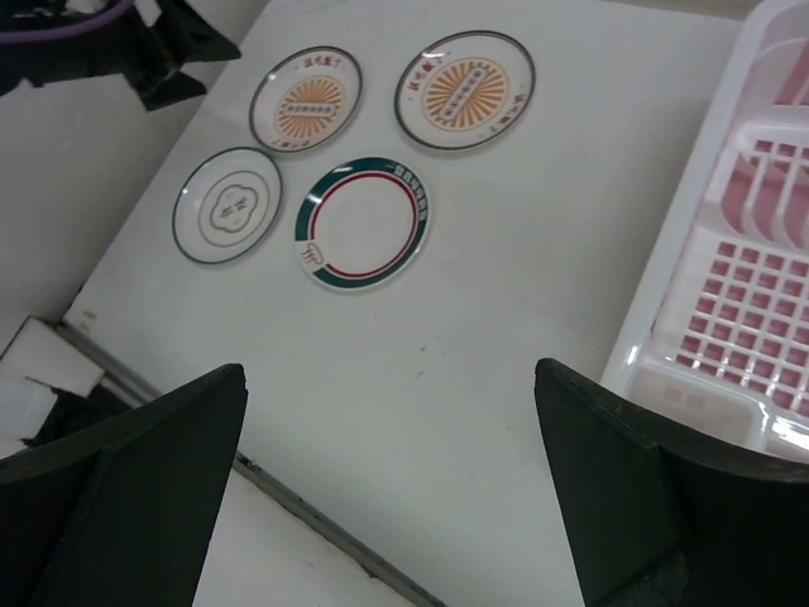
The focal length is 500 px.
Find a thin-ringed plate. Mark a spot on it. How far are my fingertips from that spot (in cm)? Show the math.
Where the fingertips would meet: at (389, 371), depth: about 14.9 cm
Thin-ringed plate: at (307, 98), depth: about 71.7 cm
Ahead = object depth - fingertip depth = 71.7 - 14.9 = 56.8 cm
Right of the fingertips: about -13.8 cm
Down from the fingertips: about -32.1 cm
Total distance = sqrt(ahead^2 + right^2 + down^2) = sqrt(56.8^2 + (-13.8)^2 + (-32.1)^2) = 66.7 cm
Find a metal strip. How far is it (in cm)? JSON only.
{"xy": [121, 382], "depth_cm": 66.8}
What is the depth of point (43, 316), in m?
0.773
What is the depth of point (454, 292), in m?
0.561
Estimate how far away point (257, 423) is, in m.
0.592
